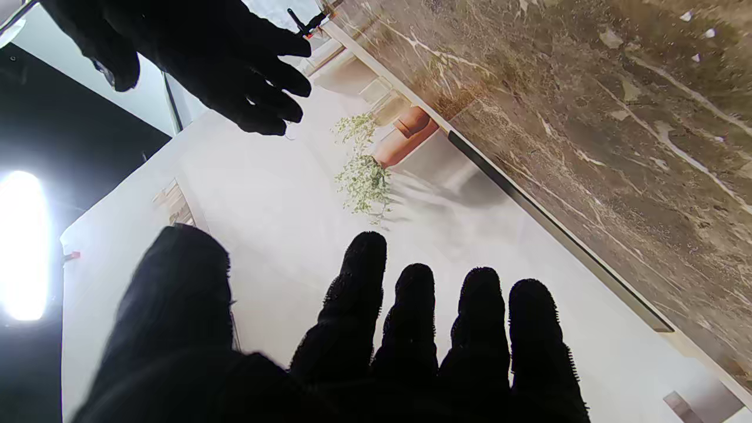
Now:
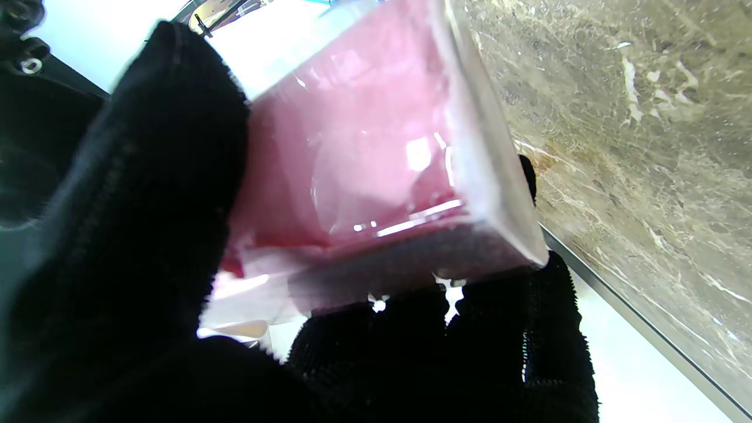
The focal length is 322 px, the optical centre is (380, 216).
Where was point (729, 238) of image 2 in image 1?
[588, 109]
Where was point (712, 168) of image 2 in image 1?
[572, 45]
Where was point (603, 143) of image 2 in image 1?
[505, 39]
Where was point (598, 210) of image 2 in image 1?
[507, 112]
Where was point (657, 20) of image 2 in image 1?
out of view
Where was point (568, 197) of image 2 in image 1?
[486, 104]
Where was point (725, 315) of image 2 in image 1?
[592, 184]
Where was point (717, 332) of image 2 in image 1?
[589, 203]
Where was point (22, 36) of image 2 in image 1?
out of view
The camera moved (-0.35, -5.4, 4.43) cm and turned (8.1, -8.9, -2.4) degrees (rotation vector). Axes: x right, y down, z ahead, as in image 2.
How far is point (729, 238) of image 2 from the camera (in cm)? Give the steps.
Match in image 1: (588, 109)
Lens distortion: too large to triangulate
Depth ≈ 18.3 cm
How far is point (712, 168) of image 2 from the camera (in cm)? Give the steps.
Match in image 1: (572, 45)
Lens distortion: too large to triangulate
Depth ≈ 16.1 cm
